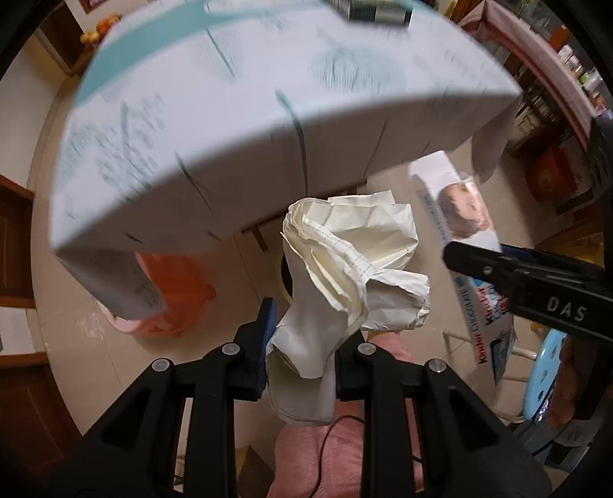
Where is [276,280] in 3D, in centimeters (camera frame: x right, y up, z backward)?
(-8.3, -13.4, -80.2)

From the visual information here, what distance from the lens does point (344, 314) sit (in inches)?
2.80

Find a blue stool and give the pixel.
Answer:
[544,367]

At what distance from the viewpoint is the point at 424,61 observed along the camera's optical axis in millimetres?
193

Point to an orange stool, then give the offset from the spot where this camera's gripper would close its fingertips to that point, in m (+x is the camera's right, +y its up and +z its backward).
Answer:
(176, 291), offset (-0.354, -0.109, -0.464)

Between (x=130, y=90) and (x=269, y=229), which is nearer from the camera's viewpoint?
(x=130, y=90)

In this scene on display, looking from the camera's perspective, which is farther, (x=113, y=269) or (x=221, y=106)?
(x=113, y=269)

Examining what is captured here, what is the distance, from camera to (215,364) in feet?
0.225

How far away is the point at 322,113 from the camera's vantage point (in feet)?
0.560

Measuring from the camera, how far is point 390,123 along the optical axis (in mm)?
187

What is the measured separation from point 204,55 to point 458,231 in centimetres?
31.1

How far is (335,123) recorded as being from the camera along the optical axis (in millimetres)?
170

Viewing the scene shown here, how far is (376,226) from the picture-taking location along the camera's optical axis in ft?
0.329

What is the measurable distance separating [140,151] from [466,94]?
1.158 feet

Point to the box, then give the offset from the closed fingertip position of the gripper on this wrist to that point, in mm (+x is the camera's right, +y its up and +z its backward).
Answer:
[471,215], offset (126, 54, -10)

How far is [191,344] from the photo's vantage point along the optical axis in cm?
75.4

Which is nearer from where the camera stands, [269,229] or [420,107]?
[420,107]

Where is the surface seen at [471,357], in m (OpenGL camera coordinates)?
(0.728, -0.496, -0.721)

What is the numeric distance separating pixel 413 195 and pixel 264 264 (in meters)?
0.646

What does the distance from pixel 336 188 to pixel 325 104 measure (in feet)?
0.410
